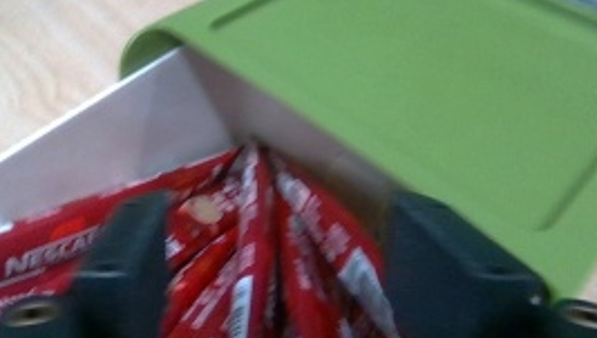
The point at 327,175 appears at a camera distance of 0.206 m.
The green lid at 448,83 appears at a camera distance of 0.162 m.
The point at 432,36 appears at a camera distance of 0.179 m.
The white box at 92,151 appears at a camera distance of 0.160 m.
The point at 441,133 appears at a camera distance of 0.145 m.
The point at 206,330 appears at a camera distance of 0.133 m.
